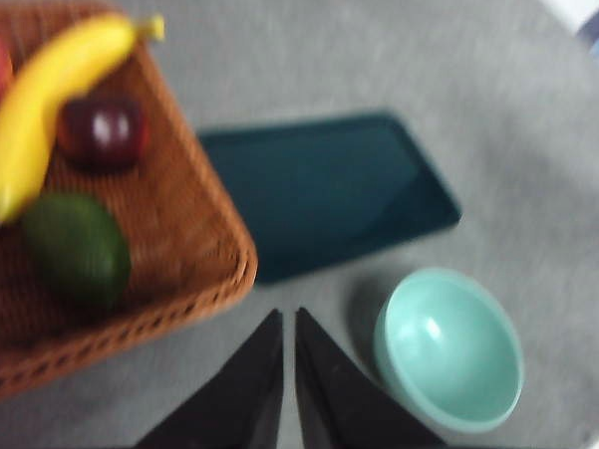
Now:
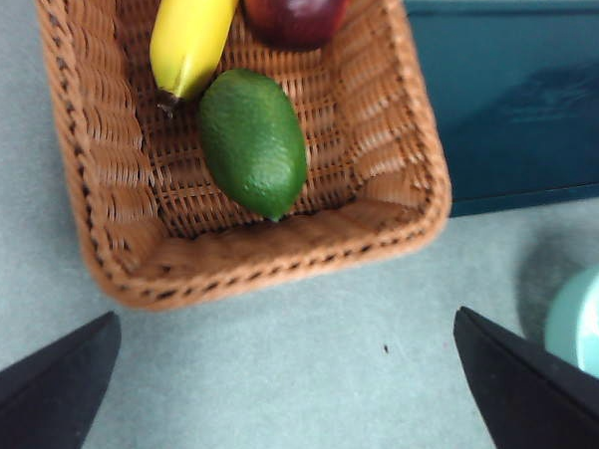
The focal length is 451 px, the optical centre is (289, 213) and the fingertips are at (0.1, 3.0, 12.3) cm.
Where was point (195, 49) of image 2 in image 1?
[14, 181]
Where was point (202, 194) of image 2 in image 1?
[34, 303]
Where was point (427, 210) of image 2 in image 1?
[238, 268]
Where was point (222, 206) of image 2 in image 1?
[56, 310]
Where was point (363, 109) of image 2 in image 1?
[179, 209]
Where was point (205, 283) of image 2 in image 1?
[34, 366]
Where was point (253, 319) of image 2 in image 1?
[104, 411]
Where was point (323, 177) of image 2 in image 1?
[156, 268]
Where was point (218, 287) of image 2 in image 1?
[47, 369]
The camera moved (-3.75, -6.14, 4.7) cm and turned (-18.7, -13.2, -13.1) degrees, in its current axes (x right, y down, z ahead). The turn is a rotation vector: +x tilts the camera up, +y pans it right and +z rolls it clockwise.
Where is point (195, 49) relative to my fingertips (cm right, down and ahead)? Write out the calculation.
In image 1: (14, 181)
Lens distortion: small
With the camera's turn undone = (14, 181) rotated by (18.7, 13.2, 13.1) degrees = (152, -15)
Disparity in y = -15 - 49 = -64 px
Pixels from centre = -15 - 213 = -228 px
Depth = (focal length * move down - pixels from centre * move ahead) / disparity = (451 * (-6.14) - (-228) * 4.7) / (-64) = (-2769.14 - (-1071.6)) / (-64) = -1697.54 / (-64) = 26.5 cm
Right of the camera = (x - centre x) * depth / focal length = (195 - 289) * 26.5 / 451 = -5.5 cm
Down from the camera = (y - centre y) * depth / focal length = (49 - 213) * 26.5 / 451 = -9.6 cm
From the fingertips = (right, down, depth) - fingertips = (-5.5, -9.6, 26.5) - (0.1, 3.0, 12.3) = (-5.6, -12.6, 14.2) cm
If I closed now, would that point be between the fingertips? no
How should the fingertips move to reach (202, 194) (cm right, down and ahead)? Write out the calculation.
In image 1: (34, 303)
Lens distortion: small
With the camera's turn undone = (34, 303) rotated by (18.7, 13.2, 13.1) degrees = (160, 110)
Disparity in y = 110 - 194 = -84 px
Pixels from centre = 110 - 213 = -103 px
Depth = (focal length * move down - pixels from centre * move ahead) / disparity = (451 * (-6.14) - (-103) * 4.7) / (-84) = (-2769.14 - (-484.1)) / (-84) = -2285.04 / (-84) = 27.2 cm
Right of the camera = (x - centre x) * depth / focal length = (202 - 289) * 27.2 / 451 = -5.2 cm
Down from the camera = (y - centre y) * depth / focal length = (194 - 213) * 27.2 / 451 = -1.1 cm
From the fingertips = (right, down, depth) - fingertips = (-5.2, -1.1, 27.2) - (0.1, 3.0, 12.3) = (-5.3, -4.1, 14.9) cm
If I closed now, would that point be between the fingertips? no
